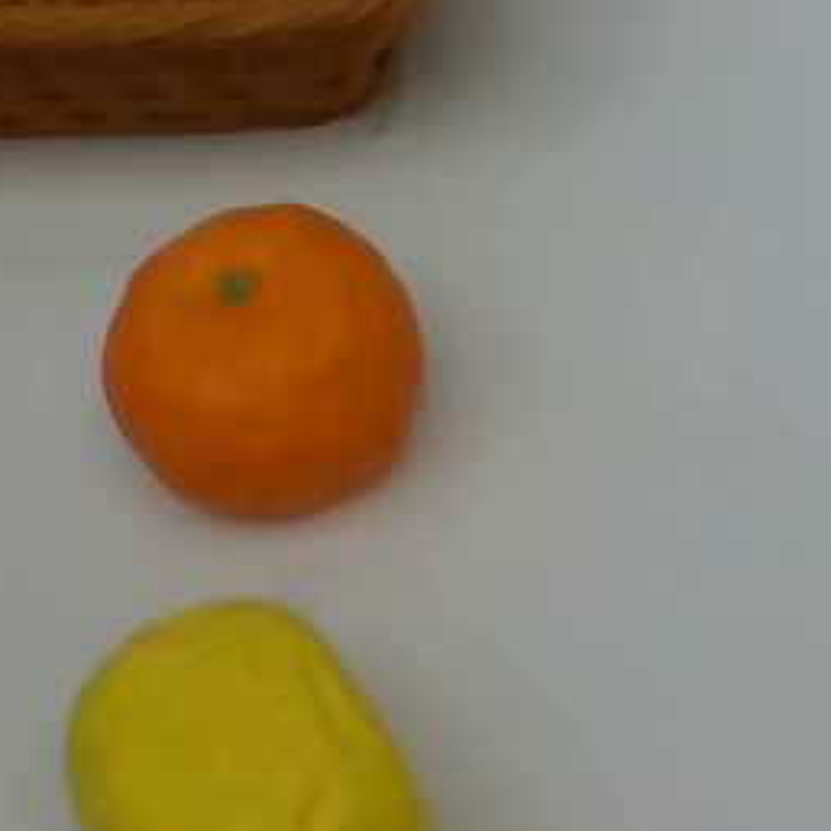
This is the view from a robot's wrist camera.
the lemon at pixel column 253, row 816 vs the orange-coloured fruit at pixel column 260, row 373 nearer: lemon
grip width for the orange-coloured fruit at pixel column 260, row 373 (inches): 2.7
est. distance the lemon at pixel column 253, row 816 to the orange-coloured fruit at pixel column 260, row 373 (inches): 4.1
